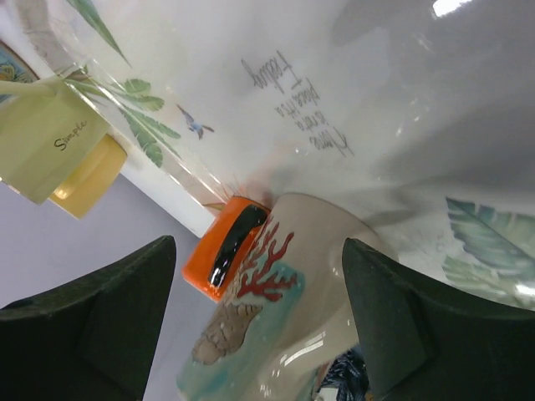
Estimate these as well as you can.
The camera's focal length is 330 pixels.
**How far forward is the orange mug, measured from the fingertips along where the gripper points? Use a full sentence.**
Depth-wise, along the approach, the orange mug lies in front of the fingers by 4.1 cm.

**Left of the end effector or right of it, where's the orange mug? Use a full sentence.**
From the hand's current position, the orange mug is to the left.

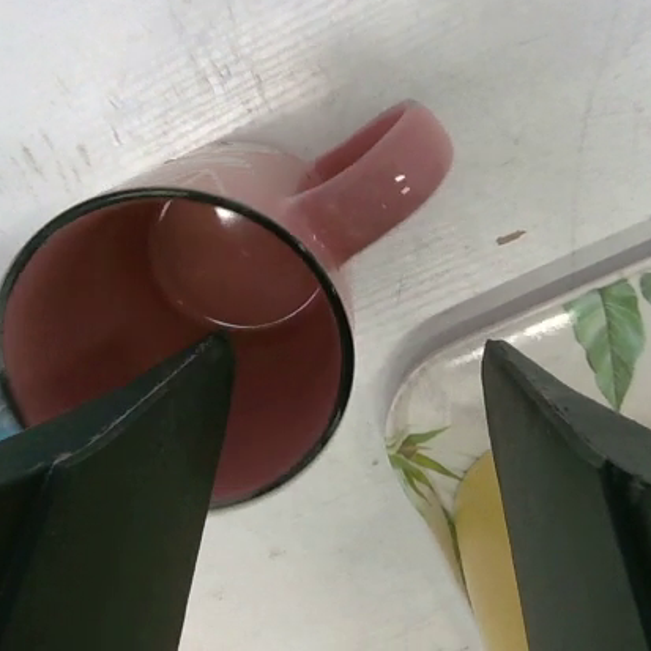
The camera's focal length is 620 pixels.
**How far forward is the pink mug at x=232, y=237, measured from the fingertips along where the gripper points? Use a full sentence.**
Depth-wise, along the approach, the pink mug lies in front of the fingers by 9.0 cm.

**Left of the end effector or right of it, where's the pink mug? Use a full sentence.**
From the hand's current position, the pink mug is to the left.

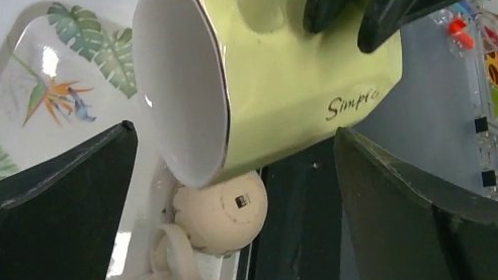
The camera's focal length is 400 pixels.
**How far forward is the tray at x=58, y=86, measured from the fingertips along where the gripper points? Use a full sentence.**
Depth-wise, along the approach, the tray lies in front of the fingers by 18.5 cm.

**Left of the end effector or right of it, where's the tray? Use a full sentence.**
From the hand's current position, the tray is to the left.

